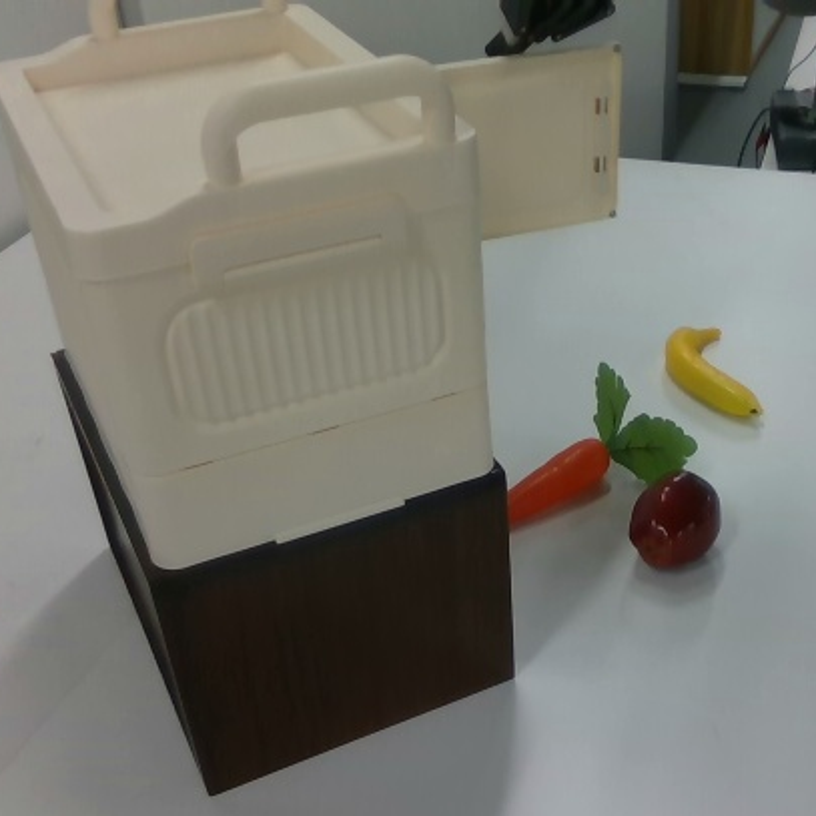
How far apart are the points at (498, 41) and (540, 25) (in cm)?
4.0
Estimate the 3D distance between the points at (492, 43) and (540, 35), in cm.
4.1
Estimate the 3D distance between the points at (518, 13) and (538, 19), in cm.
2.8
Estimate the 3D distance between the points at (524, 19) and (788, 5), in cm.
23.6
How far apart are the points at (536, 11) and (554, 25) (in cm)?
2.6
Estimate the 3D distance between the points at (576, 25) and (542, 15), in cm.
5.1
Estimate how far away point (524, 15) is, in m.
0.976
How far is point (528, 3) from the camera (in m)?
0.962
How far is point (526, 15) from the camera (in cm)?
97.8
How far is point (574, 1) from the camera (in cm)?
97.6
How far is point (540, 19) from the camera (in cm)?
99.1
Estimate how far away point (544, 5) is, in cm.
98.7
